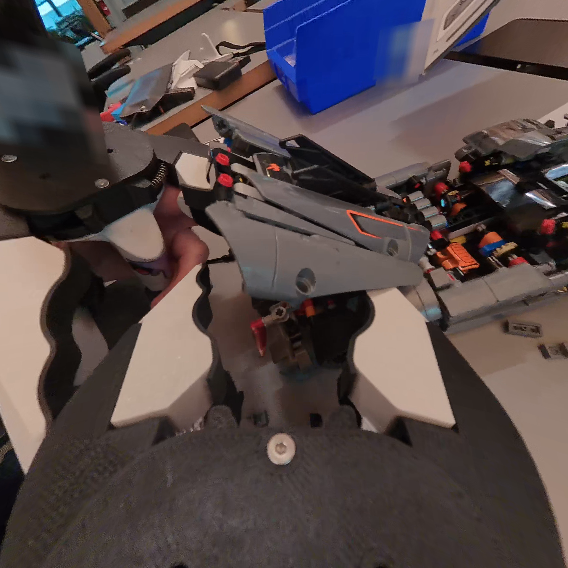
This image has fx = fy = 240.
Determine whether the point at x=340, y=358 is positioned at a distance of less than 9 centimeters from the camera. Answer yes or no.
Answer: No.
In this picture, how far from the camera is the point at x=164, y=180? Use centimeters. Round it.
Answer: 14 centimeters.
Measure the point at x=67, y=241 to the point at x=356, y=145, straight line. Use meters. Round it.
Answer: 0.31 meters.
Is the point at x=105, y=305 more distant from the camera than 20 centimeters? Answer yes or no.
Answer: Yes.
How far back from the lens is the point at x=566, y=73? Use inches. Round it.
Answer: 10 inches.
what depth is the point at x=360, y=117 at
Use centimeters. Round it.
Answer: 33 centimeters.
